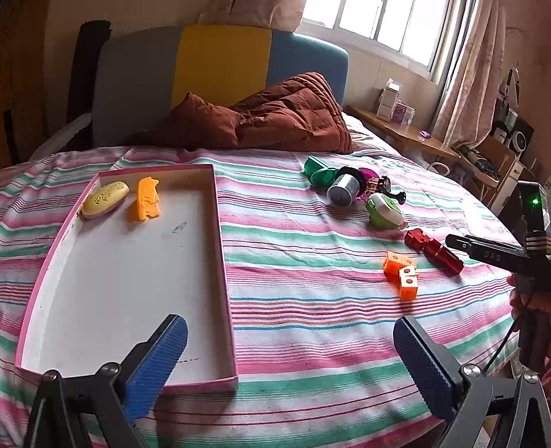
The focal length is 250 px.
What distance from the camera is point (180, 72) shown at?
805 mm

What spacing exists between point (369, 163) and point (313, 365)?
0.534 meters

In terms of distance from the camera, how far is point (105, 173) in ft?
1.001

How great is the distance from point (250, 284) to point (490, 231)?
24.58 inches

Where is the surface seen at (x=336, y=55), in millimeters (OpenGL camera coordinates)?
(262, 783, -919)

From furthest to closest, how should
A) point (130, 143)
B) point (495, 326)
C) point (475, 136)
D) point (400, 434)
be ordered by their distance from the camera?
point (475, 136) → point (130, 143) → point (495, 326) → point (400, 434)

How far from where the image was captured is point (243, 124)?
0.487 m

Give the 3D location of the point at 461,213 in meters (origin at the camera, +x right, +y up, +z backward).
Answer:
(0.460, 0.036, -0.490)

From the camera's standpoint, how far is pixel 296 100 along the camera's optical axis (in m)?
0.612

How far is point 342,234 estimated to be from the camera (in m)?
0.329

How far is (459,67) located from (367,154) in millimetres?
1359

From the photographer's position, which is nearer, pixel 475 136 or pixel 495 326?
pixel 495 326

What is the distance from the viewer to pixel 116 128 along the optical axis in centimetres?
83.5

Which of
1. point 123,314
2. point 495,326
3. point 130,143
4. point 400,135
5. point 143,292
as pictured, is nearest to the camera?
point 123,314

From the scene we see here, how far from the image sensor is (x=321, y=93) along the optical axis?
2.094ft

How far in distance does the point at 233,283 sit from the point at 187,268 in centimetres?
4.8

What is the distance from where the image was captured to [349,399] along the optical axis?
0.490 ft

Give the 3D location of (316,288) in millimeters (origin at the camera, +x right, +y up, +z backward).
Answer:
(41, -65, -240)

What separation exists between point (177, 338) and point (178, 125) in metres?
0.436

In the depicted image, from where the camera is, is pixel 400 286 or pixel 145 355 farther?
pixel 400 286

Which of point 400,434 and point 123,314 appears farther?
point 123,314

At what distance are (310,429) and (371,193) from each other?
35.9 cm

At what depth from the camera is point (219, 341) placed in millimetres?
175
